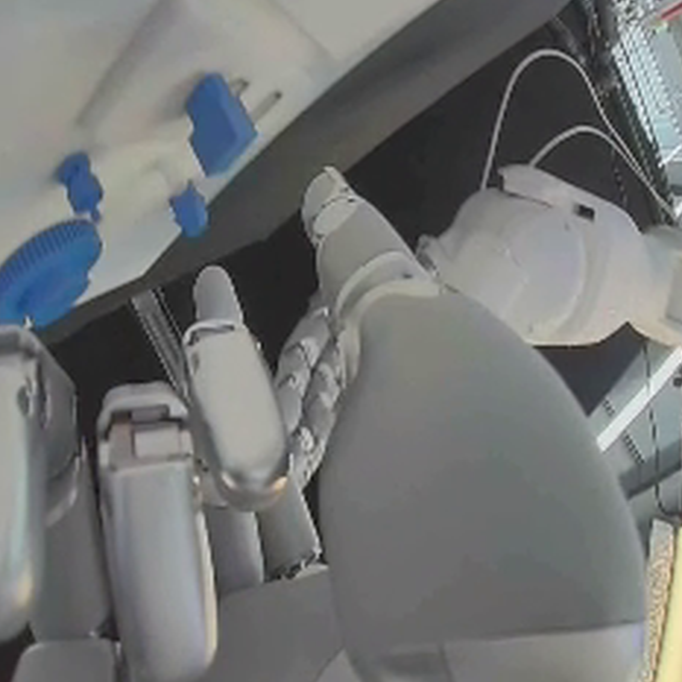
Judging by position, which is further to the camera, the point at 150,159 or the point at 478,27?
the point at 478,27

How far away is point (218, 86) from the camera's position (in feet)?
0.432

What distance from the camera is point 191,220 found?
0.775 ft

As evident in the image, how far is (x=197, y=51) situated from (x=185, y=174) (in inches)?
4.31

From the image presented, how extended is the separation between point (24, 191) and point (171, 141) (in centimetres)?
7.3

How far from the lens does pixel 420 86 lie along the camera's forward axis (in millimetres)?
407

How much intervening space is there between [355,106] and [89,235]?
0.251 meters

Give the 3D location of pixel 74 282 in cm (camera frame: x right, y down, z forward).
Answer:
(-13.1, -2.3, 16.7)

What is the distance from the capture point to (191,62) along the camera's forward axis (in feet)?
0.392

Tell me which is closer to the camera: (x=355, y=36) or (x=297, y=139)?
(x=355, y=36)

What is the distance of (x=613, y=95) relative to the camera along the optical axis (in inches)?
22.80

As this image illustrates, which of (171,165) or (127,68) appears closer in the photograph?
(127,68)

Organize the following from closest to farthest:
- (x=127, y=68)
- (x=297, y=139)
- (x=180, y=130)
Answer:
(x=127, y=68) < (x=180, y=130) < (x=297, y=139)

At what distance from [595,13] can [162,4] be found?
73.6 cm

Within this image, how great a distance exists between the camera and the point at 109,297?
32.9 cm

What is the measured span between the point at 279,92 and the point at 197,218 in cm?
8.8

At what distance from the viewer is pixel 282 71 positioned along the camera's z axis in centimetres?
17.2

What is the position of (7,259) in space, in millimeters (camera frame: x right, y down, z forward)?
(-150, -30, 138)

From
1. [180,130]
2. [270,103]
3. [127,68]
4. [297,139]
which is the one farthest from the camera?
[297,139]

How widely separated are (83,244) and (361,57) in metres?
0.186

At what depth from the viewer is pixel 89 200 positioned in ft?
0.423

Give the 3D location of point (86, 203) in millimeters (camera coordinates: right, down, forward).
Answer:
(-97, -42, 129)

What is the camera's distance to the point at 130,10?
8.5cm
